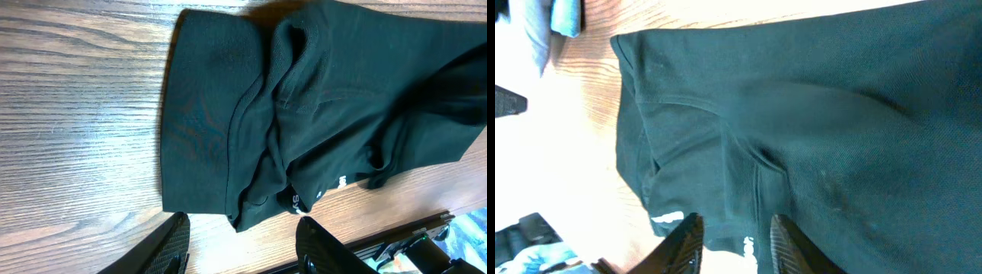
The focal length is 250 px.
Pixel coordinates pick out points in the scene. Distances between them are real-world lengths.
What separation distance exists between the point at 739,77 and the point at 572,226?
0.556m

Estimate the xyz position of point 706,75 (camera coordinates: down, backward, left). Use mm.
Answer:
(-51, -210, 25)

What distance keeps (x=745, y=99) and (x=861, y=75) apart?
0.082m

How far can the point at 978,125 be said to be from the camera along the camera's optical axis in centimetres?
12.4

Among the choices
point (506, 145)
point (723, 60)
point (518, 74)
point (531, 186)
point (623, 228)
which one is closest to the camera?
point (723, 60)

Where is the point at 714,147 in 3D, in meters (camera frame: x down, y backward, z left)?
(0.010, -0.212, 0.019)

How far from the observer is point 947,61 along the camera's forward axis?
5.02 inches

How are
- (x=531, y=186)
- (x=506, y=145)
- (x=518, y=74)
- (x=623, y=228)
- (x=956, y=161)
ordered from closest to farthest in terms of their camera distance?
1. (x=956, y=161)
2. (x=623, y=228)
3. (x=518, y=74)
4. (x=531, y=186)
5. (x=506, y=145)

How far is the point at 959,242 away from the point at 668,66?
0.241 meters

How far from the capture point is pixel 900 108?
0.142 m

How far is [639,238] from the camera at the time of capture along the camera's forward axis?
14.22 inches

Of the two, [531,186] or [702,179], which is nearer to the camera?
[702,179]

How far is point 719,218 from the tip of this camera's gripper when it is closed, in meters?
0.129

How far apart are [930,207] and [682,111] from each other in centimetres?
19.2

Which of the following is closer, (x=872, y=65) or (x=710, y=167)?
(x=872, y=65)

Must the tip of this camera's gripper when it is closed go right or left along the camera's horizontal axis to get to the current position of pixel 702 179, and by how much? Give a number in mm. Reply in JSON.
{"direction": "left", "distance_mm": 30}

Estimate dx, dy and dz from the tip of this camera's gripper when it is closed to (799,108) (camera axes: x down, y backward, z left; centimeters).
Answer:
(-5.4, -7.3, -4.3)

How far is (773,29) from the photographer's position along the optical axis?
180mm

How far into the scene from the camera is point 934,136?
135mm

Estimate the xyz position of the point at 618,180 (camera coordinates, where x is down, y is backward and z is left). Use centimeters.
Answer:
(6.8, -37.0, 17.7)

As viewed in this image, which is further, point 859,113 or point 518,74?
point 518,74

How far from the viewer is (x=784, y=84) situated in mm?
176

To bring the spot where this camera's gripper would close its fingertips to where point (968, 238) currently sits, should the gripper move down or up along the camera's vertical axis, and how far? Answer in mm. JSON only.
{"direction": "down", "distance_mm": 21}

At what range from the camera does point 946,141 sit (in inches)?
5.22

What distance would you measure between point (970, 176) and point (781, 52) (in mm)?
131

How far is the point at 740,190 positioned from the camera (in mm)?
196

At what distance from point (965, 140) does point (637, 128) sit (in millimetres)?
286
